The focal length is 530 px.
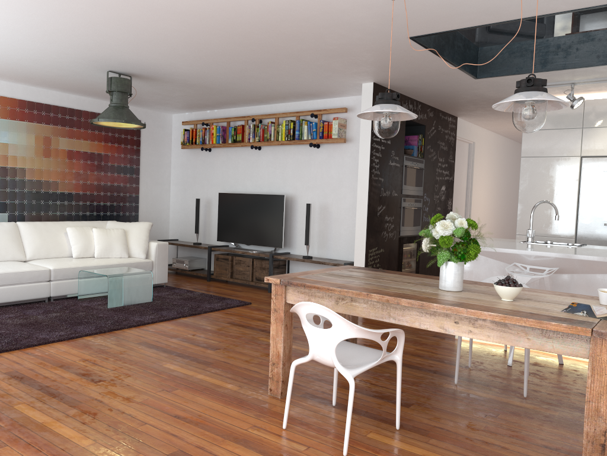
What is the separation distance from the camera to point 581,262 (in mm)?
4129

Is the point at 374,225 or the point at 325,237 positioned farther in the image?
the point at 325,237

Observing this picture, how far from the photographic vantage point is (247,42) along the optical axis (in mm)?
4399

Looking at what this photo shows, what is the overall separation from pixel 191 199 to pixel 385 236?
3505 mm

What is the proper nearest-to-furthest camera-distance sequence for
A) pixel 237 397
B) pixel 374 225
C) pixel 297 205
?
1. pixel 237 397
2. pixel 374 225
3. pixel 297 205

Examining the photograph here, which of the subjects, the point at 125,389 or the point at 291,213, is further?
the point at 291,213

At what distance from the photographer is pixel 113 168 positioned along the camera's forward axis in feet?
25.2

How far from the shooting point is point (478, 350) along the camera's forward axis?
4.48 metres

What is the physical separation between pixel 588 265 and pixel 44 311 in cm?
490

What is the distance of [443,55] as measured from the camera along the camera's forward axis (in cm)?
457

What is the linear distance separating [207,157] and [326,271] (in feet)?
16.1

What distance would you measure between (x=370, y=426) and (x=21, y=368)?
7.78 ft

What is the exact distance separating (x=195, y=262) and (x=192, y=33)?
425 centimetres

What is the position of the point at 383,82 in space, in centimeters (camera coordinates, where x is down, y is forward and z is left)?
(-156, 563, -85)

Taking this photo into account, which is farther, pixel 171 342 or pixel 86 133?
pixel 86 133

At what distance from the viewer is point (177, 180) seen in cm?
843

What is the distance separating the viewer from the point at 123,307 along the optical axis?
548 centimetres

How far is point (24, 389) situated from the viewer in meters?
3.18

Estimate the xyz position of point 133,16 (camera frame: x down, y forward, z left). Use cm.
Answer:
(-156, 387, 125)

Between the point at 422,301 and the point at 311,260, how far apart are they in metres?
3.87

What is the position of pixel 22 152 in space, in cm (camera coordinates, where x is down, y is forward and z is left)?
(-95, 663, 355)

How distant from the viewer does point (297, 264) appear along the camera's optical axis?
23.0ft

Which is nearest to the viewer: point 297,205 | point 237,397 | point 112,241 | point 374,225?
point 237,397
